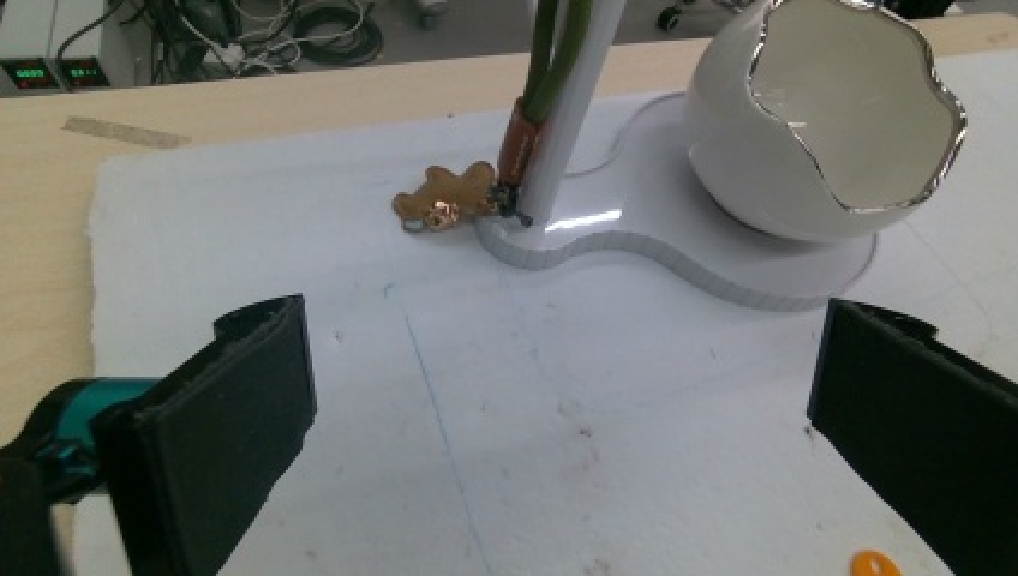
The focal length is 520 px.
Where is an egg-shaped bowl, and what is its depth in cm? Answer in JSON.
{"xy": [827, 123], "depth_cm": 30.7}
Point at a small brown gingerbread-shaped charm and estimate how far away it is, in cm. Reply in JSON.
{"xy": [450, 195], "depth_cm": 28.0}
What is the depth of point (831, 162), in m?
0.309
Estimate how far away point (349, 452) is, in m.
0.217
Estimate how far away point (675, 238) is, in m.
0.289
